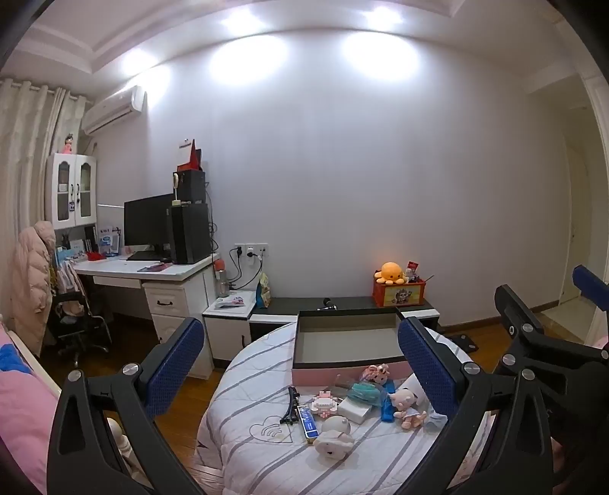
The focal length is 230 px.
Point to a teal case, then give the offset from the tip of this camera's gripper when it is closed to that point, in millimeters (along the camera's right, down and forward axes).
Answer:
[365,392], offset (111, 200, 197)

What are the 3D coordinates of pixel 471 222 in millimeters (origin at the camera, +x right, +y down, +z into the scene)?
(1332, -222, 1443)

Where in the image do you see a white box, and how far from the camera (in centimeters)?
(354, 409), 31.0 centimeters

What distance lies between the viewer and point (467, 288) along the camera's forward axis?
153.7cm

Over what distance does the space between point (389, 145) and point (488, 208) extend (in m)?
0.974

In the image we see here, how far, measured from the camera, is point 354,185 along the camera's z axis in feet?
4.837

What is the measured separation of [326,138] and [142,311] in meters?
2.189

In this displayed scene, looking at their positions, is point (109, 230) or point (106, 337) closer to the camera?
point (106, 337)

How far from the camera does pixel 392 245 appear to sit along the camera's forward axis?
1528mm

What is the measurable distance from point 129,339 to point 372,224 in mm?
2211

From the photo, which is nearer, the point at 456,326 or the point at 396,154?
the point at 396,154

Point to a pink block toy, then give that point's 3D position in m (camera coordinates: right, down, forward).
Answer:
(324, 404), at (0.041, 0.251, 0.324)

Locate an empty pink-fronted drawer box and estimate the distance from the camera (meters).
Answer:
(346, 343), 0.538 meters

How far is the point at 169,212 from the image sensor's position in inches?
49.03

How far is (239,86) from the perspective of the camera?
1.391 m

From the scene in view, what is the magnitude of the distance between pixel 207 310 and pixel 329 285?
827 millimetres

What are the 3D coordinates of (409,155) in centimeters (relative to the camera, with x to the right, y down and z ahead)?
(76.8, -66.2, 140.4)

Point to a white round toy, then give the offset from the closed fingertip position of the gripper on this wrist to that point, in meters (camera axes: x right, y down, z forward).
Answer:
(335,434), offset (0.049, 0.211, 0.110)

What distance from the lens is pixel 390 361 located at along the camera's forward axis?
38.6 centimetres

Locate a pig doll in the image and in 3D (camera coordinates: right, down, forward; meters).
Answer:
[407, 406], at (0.177, 0.252, 0.290)

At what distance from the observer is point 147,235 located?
1.472m

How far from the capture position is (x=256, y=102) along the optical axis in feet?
4.631
